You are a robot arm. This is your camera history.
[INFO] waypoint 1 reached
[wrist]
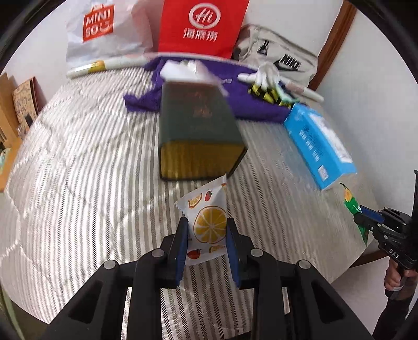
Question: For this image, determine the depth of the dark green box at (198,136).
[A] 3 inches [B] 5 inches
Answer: B

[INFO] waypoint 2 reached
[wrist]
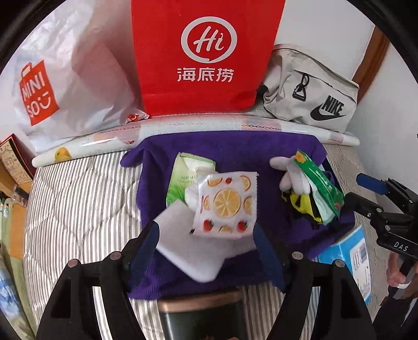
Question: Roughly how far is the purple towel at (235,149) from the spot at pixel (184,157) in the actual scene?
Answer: 3 inches

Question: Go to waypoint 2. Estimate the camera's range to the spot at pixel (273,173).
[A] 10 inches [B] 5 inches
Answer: A

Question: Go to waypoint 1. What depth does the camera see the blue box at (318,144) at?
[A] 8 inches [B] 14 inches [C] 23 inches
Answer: A

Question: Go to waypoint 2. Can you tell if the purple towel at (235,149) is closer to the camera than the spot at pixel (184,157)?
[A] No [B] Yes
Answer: A

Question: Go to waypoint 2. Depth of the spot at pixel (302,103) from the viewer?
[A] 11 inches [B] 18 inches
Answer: A

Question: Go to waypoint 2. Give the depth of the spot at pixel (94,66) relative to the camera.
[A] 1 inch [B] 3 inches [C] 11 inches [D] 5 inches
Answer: D

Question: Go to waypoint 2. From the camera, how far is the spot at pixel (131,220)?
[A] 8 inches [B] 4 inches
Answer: A

